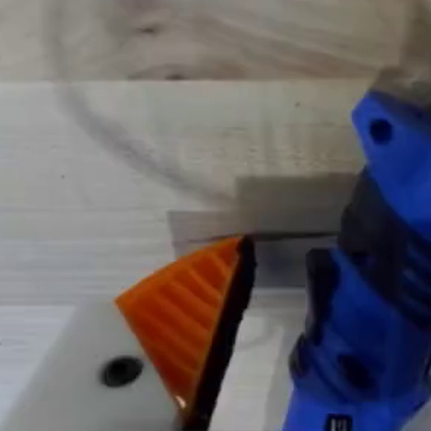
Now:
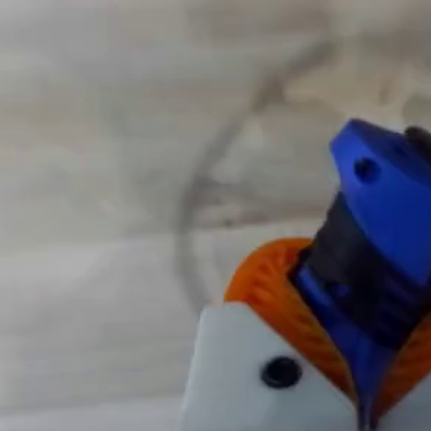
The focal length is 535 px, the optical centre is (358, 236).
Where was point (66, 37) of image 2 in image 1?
out of view
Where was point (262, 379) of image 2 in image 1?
on the gripper
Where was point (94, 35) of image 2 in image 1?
out of view
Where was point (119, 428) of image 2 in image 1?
[42, 336]
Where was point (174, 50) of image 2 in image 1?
out of view
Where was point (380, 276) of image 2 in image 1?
moved
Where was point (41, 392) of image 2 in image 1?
out of view
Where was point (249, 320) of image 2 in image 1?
moved
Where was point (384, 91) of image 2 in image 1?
out of view
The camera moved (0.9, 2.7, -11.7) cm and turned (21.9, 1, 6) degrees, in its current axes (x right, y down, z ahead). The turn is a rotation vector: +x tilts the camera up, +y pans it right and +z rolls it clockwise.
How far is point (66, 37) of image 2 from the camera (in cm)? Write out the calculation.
Same point in image 1: out of view, so can't triangulate
Depth by eye ≈ 26.3 cm
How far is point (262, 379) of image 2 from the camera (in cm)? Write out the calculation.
Same point in image 1: it moves with the camera, so can't triangulate
Depth by eye ≈ 13.5 cm
